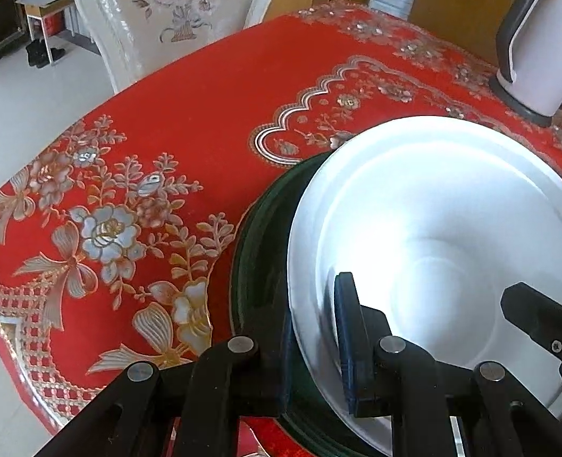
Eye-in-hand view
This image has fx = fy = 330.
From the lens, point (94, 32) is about 51.3 centimeters away.
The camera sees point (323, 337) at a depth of 9.6 centimeters.
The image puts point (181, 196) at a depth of 24.6 centimeters.
